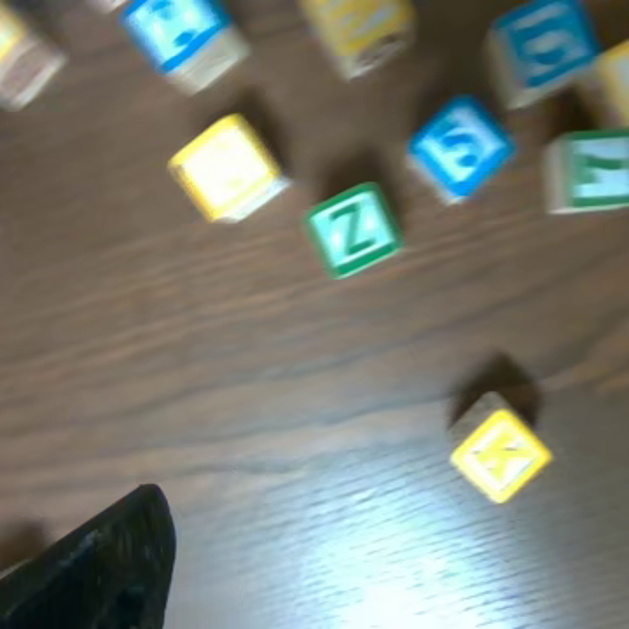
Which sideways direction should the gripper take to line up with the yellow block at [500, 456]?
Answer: Right
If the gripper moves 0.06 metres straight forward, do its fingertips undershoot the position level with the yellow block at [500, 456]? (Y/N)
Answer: Y
